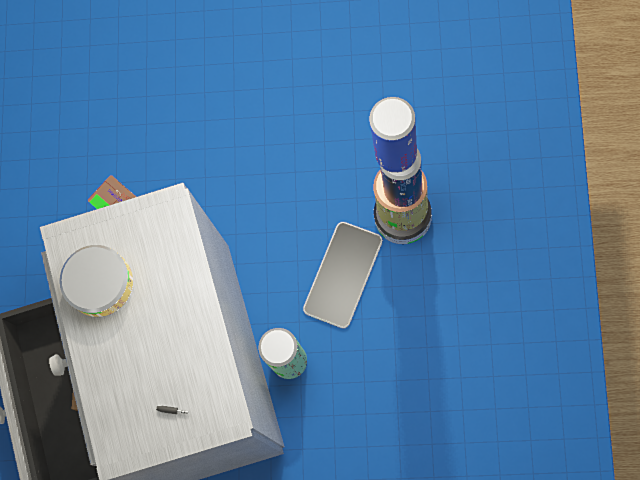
Q: Tell me the distance from the camera to the phone seen at (343, 275). No need to be exact.
A: 6 ft
Q: Is the spot at (102, 187) nearer the camera than the can seen at (96, 280), or is it the reverse?
A: the can seen at (96, 280)
Q: Please report the distance between the lens and the spot at (18, 322). No need to be exact.
A: 6 ft
Q: How far does the spot at (244, 83) lie from the point of view of this shot? No need to be exact.
A: 6 ft
Q: please estimate depth for the spot at (82, 473)
No need to be exact.
A: 6 ft
